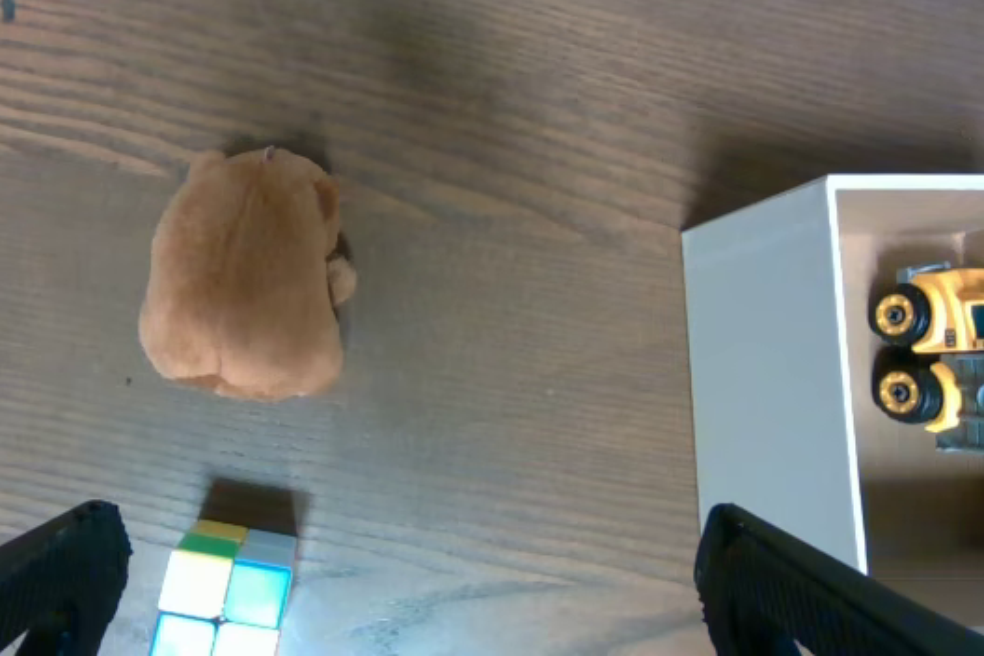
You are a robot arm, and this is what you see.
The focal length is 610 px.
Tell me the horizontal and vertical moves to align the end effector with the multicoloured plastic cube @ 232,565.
7.2 centimetres left / 13.2 centimetres down

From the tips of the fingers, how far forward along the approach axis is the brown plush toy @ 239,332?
13.2 centimetres

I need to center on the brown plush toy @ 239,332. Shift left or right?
left

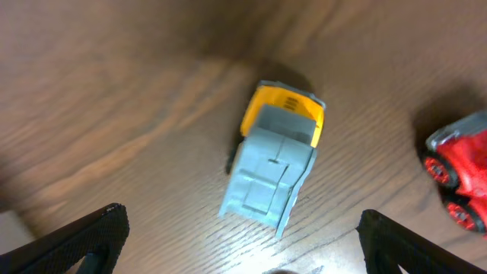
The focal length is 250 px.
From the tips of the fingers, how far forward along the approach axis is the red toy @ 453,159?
8.9 centimetres

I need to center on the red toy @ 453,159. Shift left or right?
right

